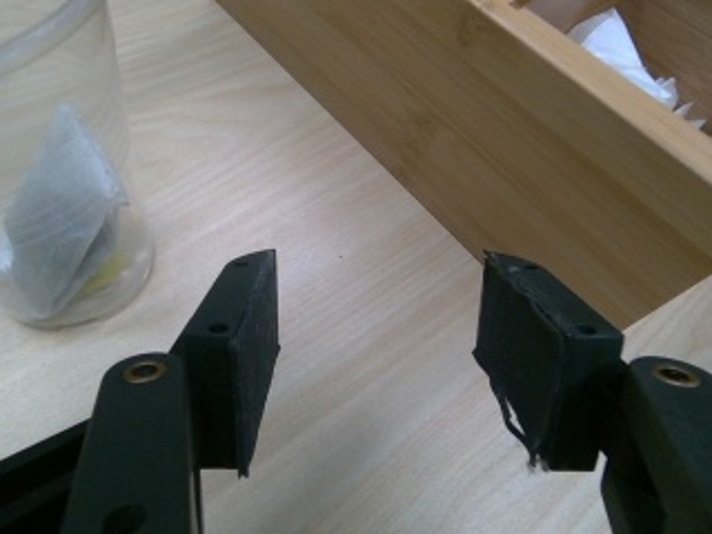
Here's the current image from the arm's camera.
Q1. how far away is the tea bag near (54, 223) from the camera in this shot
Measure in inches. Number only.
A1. 4.0

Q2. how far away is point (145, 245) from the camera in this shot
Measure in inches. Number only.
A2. 5.6

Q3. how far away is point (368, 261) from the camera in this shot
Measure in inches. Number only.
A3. 6.7

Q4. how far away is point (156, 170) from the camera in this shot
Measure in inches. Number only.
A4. 6.9

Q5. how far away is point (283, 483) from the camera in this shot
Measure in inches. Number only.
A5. 5.1

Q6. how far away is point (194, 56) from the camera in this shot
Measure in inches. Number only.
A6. 8.3

